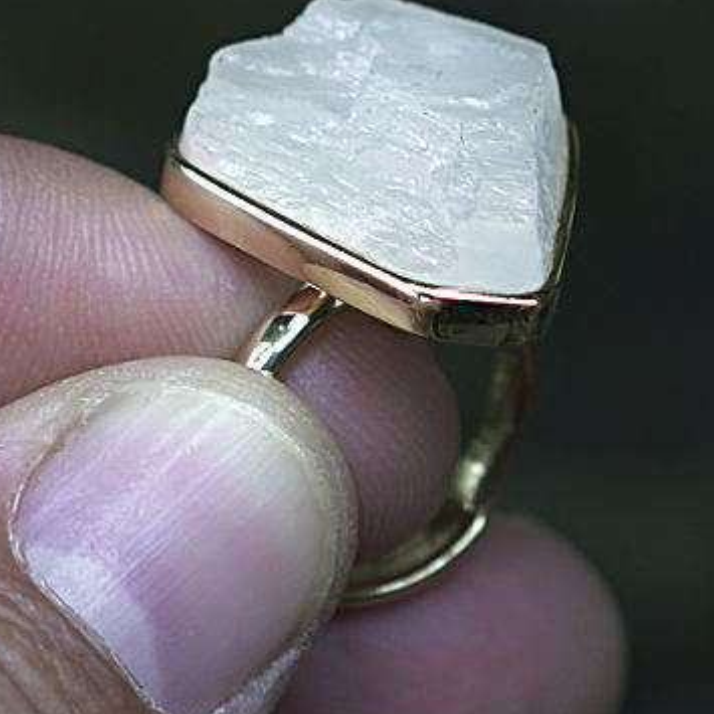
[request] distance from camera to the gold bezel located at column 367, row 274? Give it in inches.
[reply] ~6 in
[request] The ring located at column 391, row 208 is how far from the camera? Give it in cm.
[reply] ~16 cm
